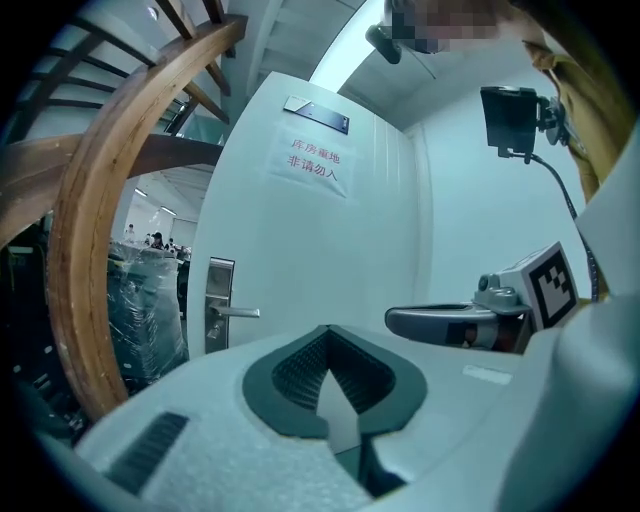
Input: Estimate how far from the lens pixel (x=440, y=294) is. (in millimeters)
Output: 550 mm
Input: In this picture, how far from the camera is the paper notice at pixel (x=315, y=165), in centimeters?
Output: 48.7 cm
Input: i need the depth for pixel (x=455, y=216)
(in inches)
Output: 20.9 in
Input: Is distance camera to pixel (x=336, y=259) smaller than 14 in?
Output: No
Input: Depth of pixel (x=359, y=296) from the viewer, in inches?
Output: 20.9 in
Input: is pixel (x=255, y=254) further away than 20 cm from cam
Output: Yes
